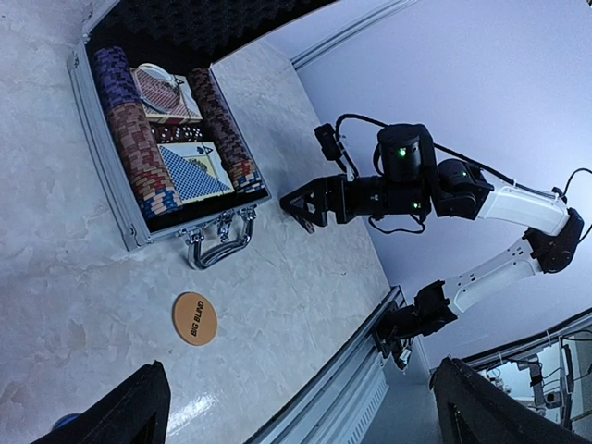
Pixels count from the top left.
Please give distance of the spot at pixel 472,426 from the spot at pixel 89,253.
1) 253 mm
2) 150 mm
1
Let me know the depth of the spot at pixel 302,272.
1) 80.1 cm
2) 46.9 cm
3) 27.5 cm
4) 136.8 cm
2
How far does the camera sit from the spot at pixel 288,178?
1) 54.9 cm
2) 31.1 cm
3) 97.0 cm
1
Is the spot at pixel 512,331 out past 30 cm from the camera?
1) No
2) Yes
2
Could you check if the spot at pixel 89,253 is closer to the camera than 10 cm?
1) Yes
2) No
2
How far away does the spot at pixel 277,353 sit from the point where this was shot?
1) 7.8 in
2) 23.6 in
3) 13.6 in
3
